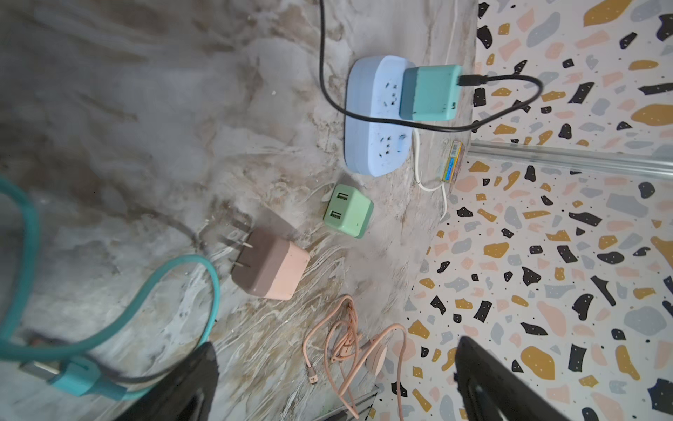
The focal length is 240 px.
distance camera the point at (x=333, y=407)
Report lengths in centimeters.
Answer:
about 39.9 centimeters
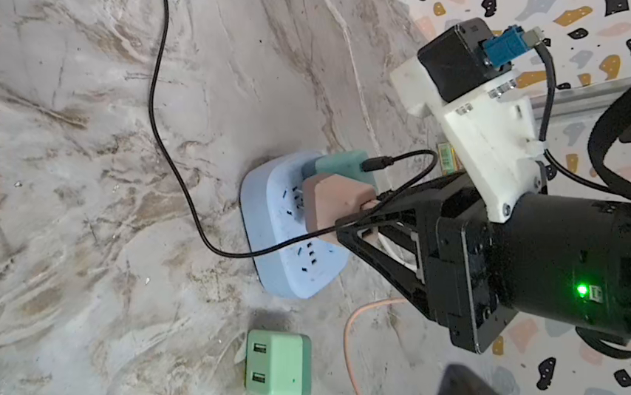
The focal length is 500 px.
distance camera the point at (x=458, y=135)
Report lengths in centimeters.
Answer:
about 27.9 centimeters
